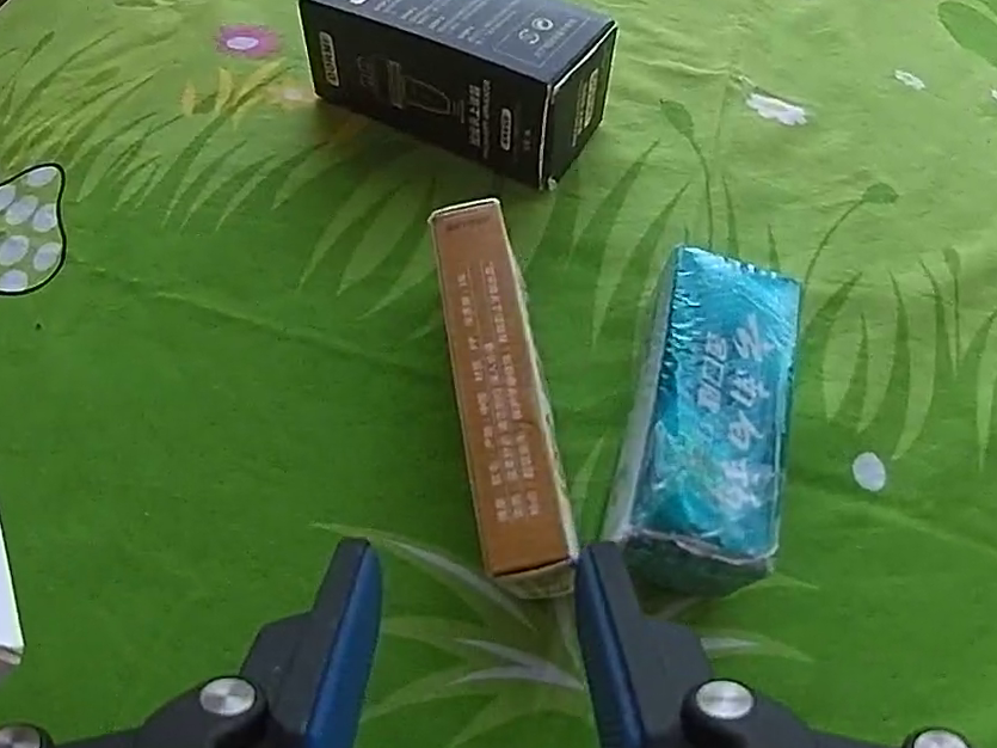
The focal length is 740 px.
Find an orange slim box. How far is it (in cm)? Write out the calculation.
Position in the image: (498, 402)
Endpoints: (458, 408), (546, 394)
Span in the image = √((546 - 458)² + (408 - 394)²) = 89 px
Real span ≈ 1.6 cm
Distance = focal length · real span / span in the image = 740 · 1.6 / 89 = 13.3 cm
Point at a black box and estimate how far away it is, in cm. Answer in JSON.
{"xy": [456, 65], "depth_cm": 17.6}
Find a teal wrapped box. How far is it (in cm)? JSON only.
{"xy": [714, 417], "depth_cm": 13.7}
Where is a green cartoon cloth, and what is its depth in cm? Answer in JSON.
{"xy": [184, 366], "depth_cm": 17.3}
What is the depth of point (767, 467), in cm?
13.2
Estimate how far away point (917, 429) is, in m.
0.17
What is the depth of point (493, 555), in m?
0.12
